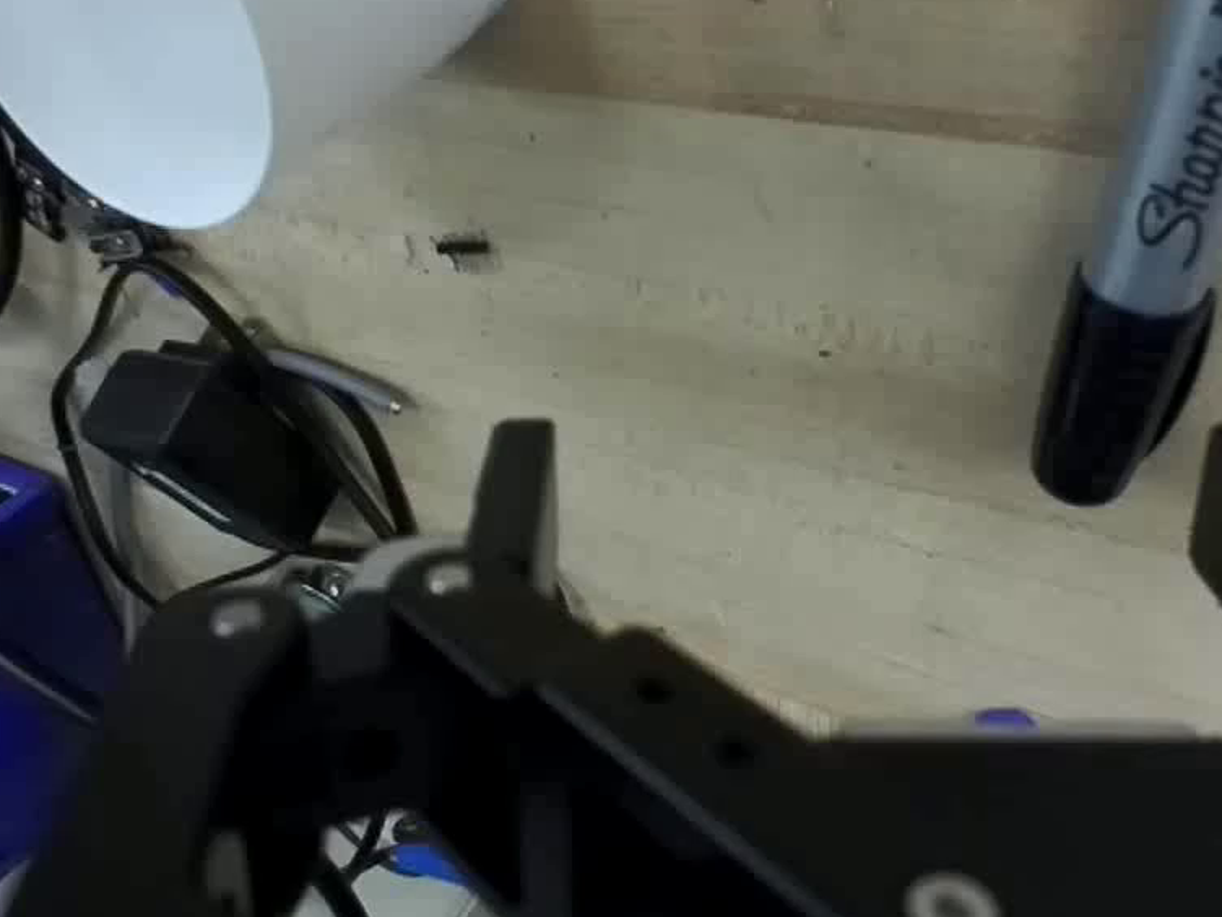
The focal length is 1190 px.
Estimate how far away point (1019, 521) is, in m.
0.273
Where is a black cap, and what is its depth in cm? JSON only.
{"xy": [1123, 366], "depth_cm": 21.5}
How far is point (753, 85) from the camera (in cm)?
24.0
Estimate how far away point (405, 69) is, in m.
0.226
